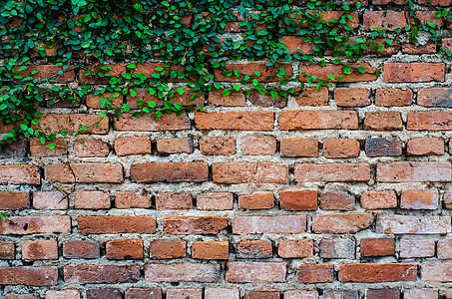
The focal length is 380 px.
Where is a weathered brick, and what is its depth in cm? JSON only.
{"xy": [116, 224], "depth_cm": 107.8}
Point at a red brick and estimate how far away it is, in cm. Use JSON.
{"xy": [235, 121], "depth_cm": 107.1}
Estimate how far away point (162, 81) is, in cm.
106.6
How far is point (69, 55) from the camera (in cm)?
105.4
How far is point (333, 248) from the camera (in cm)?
108.0
